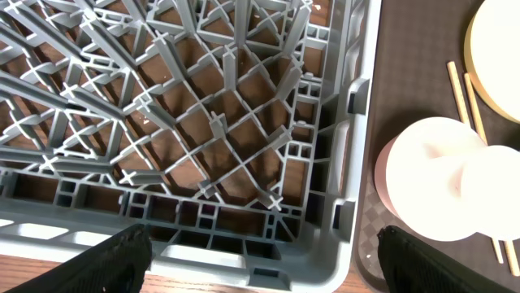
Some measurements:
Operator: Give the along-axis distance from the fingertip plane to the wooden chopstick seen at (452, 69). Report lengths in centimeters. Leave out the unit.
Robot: 25.5
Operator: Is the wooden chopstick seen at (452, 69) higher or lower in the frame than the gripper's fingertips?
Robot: Higher.
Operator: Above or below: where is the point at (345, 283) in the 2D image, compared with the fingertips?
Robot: Below.
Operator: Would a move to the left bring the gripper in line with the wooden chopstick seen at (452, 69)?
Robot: No.
